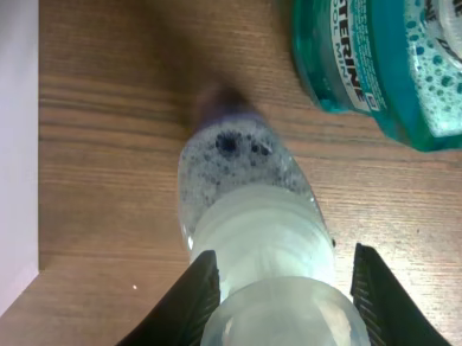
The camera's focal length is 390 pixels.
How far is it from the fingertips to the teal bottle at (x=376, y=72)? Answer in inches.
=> 2.4in
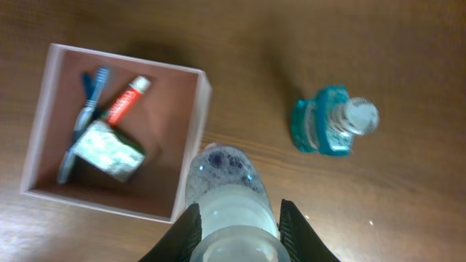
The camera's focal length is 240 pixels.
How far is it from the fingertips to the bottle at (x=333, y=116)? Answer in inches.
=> 6.4in
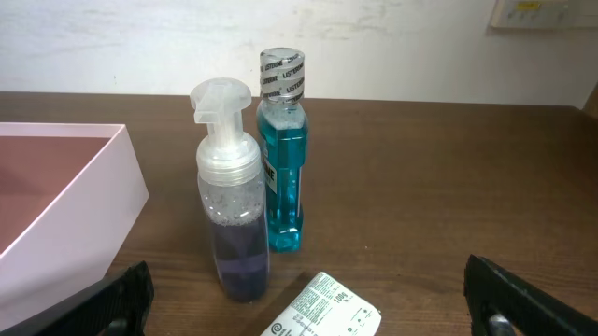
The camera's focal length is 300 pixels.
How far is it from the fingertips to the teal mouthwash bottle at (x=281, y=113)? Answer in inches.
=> 5.5in
